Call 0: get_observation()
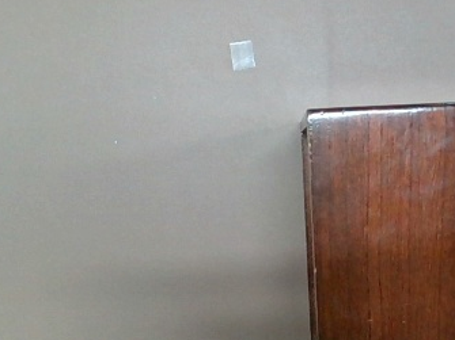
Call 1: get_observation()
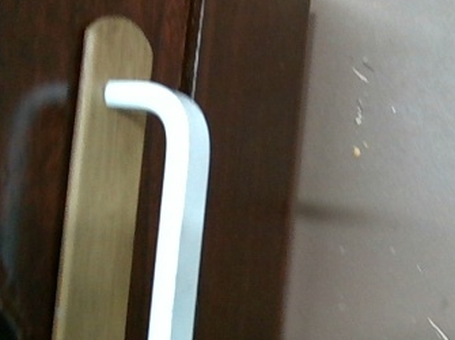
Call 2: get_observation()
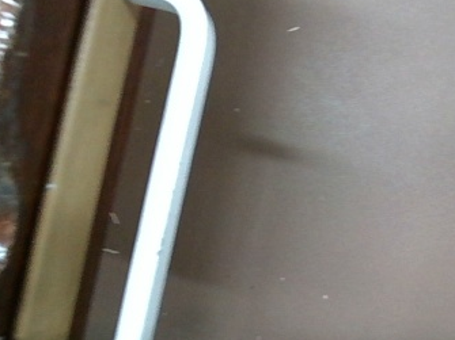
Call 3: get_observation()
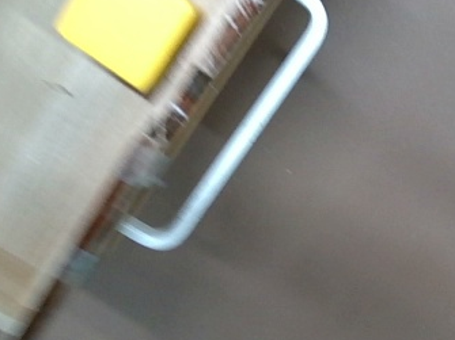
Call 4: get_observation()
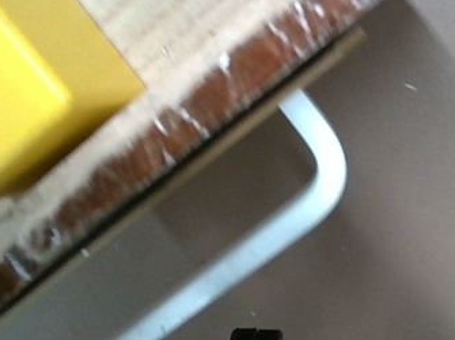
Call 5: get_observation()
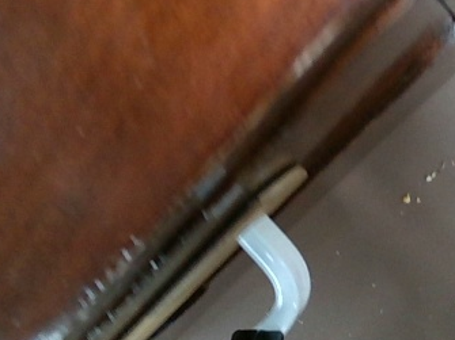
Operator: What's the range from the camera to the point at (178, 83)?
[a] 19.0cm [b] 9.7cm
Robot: [b]
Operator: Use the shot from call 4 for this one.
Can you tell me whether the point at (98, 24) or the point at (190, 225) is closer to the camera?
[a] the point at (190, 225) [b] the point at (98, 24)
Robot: [b]
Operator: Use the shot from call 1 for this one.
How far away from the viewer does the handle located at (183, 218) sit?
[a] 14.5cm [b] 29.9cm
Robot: [a]
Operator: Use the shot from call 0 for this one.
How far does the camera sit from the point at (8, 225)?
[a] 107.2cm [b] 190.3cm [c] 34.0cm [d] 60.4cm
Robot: [d]
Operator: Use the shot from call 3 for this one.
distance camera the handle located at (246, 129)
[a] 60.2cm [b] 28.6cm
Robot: [b]
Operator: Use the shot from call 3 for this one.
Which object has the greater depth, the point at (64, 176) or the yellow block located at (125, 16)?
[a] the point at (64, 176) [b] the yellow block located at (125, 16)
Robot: [a]
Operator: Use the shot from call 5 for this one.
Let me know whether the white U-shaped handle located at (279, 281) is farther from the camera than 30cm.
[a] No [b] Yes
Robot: [a]
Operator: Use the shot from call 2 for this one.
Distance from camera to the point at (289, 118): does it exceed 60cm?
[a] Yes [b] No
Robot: [b]
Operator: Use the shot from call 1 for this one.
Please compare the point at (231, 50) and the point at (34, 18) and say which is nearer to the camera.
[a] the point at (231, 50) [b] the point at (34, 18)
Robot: [b]
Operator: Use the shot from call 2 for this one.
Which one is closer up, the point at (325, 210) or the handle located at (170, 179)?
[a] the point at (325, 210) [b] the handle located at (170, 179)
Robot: [b]
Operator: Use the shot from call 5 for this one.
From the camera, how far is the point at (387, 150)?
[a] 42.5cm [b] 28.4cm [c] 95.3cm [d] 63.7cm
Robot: [b]
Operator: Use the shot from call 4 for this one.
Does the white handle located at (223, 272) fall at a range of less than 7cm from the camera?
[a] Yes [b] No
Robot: [b]
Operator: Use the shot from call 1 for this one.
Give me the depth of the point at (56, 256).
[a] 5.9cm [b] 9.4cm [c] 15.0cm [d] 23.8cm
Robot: [c]
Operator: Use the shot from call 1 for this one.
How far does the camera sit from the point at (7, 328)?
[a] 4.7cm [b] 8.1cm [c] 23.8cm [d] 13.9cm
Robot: [d]
